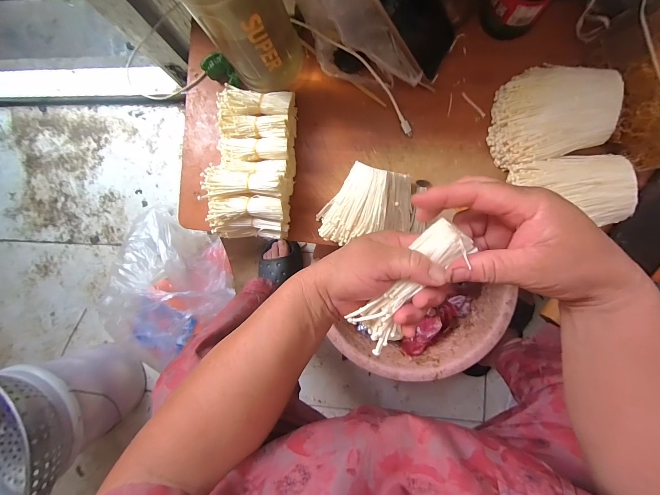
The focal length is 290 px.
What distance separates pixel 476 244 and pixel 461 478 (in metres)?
0.17

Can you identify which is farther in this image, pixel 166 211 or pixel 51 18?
pixel 51 18

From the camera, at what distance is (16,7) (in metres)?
1.04

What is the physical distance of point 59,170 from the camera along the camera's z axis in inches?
33.18

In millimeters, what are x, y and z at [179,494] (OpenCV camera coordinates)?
(-108, 177, 207)

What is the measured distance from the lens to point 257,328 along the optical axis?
25.3 cm

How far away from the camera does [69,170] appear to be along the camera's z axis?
83.7 centimetres

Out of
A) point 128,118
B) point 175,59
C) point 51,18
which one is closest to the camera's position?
point 175,59

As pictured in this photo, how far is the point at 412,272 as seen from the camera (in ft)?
0.73

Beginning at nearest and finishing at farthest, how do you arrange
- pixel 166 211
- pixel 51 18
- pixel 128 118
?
1. pixel 166 211
2. pixel 128 118
3. pixel 51 18

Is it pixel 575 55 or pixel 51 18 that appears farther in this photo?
pixel 51 18

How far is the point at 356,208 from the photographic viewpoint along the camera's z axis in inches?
16.08

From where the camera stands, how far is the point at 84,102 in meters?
0.84

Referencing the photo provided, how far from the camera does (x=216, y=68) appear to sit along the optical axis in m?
0.47

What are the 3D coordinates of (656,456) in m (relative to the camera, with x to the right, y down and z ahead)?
(0.226, 0.145, 0.200)

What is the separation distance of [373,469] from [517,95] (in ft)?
1.52

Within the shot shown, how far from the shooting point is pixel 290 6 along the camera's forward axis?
41.3 cm

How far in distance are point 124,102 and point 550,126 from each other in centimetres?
100.1

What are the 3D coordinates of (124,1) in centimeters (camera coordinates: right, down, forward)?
(-34.2, -40.9, 48.1)

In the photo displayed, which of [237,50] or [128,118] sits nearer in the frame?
[237,50]

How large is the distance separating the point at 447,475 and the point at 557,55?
0.55 meters

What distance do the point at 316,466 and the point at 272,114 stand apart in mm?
427

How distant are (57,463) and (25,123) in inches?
36.63
